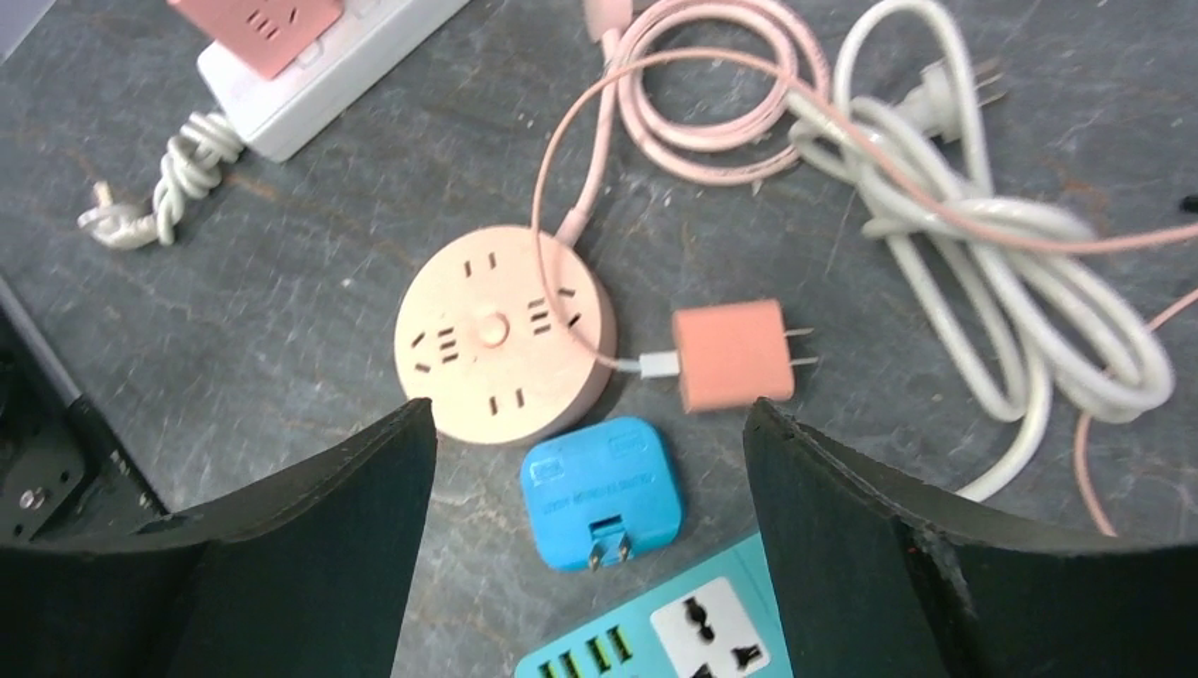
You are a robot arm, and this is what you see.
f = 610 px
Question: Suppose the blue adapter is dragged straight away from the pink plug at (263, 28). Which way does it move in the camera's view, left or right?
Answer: Right

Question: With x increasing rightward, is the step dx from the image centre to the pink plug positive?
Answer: No

